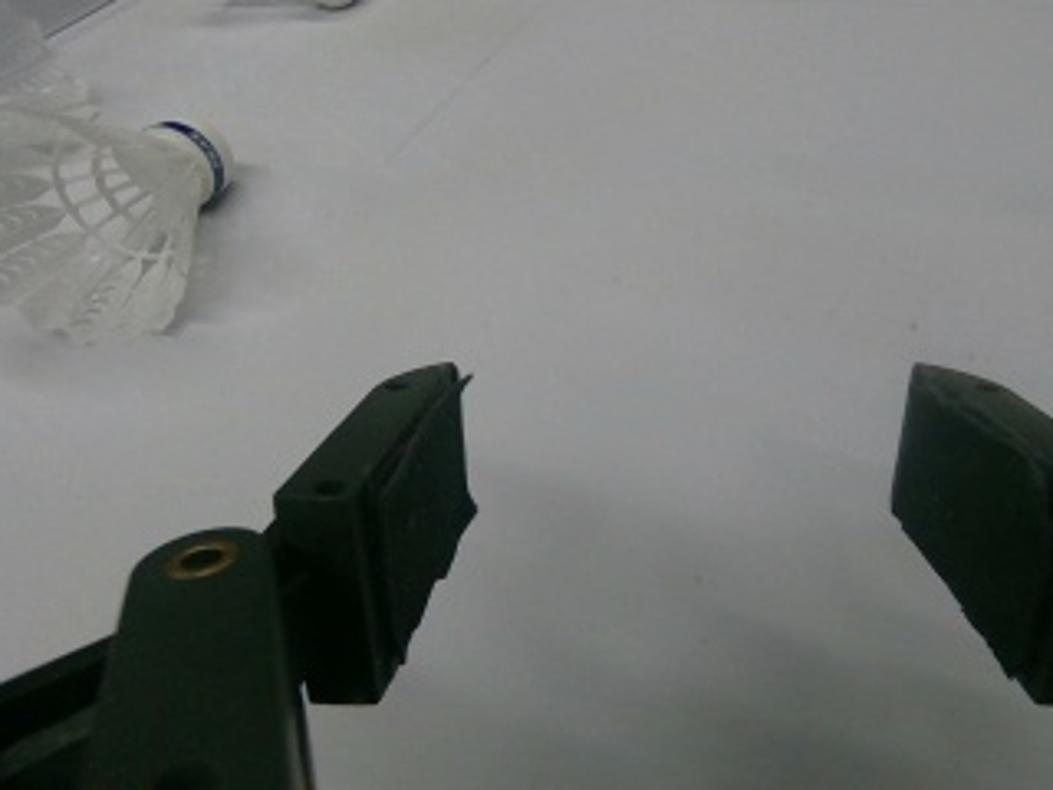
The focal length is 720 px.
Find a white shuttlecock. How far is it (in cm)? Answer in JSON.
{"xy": [64, 199], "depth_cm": 19.7}
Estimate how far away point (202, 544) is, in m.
0.068
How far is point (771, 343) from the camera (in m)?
0.167
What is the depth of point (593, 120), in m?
0.240
